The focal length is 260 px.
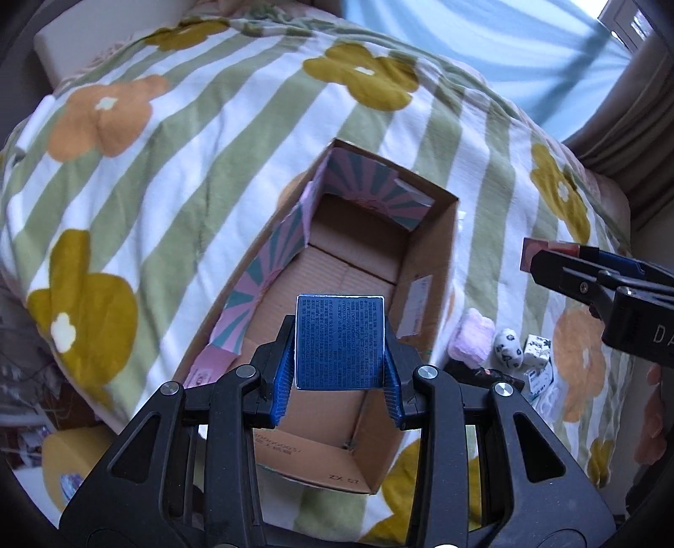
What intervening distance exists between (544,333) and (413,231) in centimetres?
34.4

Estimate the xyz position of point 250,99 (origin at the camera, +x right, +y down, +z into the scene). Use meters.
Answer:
(-0.165, -0.335, 0.374)

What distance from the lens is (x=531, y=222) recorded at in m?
0.43

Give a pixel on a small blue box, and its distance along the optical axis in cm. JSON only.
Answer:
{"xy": [340, 342], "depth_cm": 9.9}

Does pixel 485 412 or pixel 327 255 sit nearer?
pixel 485 412

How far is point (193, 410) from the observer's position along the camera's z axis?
0.212ft

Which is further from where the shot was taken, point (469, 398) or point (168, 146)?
point (168, 146)

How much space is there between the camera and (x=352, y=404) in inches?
10.18

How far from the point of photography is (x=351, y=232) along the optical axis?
341 mm

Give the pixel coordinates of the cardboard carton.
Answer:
[426, 269]

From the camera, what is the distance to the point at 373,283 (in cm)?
32.2

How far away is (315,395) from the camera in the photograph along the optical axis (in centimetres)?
25.4

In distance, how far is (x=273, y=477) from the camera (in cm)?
20.7

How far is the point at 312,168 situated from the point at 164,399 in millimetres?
247

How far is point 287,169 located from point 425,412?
1.195 feet

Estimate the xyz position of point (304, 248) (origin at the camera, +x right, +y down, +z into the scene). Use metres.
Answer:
(-0.042, -0.037, 0.310)

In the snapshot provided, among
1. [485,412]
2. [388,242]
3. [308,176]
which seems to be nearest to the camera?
[485,412]

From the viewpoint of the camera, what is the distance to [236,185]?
321 millimetres

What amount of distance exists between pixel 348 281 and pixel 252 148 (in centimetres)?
25.7
